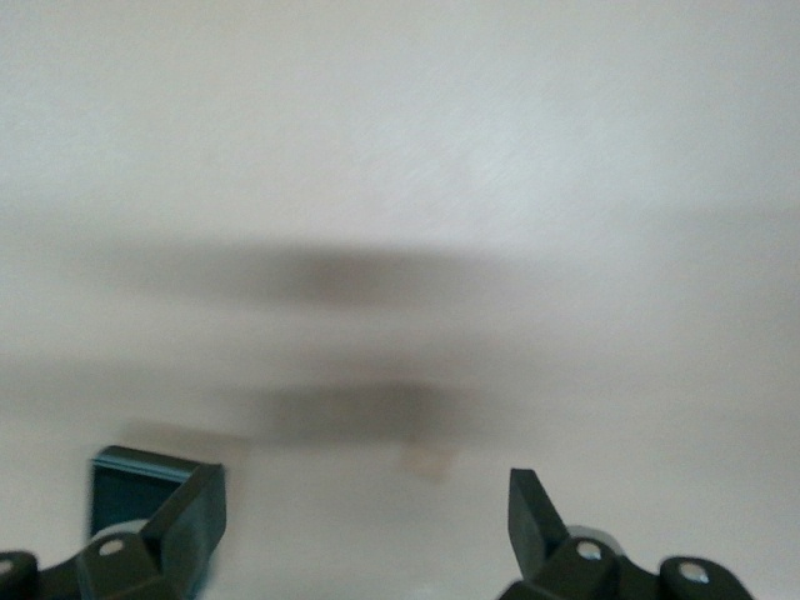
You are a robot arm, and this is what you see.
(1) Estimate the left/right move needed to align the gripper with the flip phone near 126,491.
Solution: Left: 5.7 inches
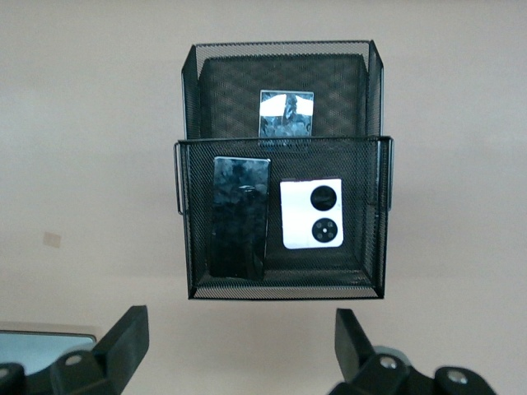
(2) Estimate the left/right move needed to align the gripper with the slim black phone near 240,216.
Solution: Left: 0.7 inches
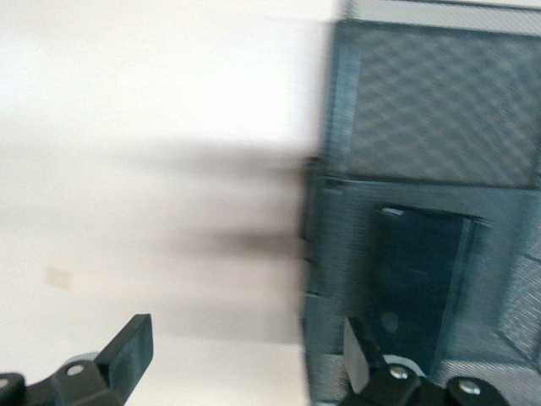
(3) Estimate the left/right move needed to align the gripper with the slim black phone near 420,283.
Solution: Right: 4.7 inches
